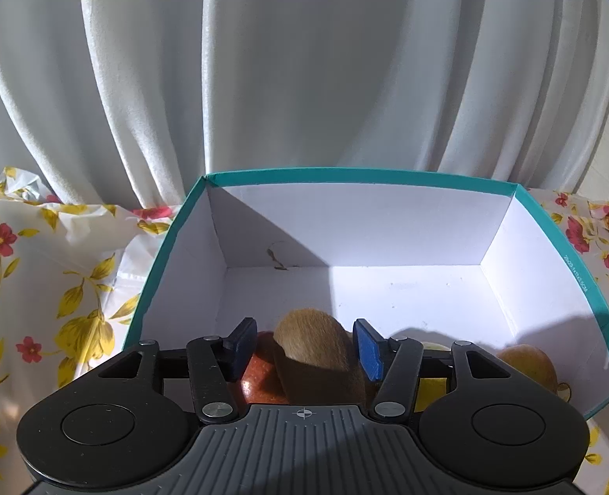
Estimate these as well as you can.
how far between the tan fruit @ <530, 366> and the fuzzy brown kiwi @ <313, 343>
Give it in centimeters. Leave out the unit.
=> 14.9
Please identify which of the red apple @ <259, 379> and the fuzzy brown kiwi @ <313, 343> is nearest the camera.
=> fuzzy brown kiwi
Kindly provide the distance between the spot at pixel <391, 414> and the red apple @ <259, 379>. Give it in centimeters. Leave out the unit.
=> 10.3
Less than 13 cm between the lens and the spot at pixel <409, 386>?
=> yes
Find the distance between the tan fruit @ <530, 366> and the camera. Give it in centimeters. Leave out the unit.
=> 13.6
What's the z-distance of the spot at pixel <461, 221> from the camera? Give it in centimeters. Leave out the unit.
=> 25.0
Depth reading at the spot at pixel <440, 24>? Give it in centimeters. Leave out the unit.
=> 24.8
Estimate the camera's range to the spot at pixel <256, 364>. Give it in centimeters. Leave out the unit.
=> 14.8
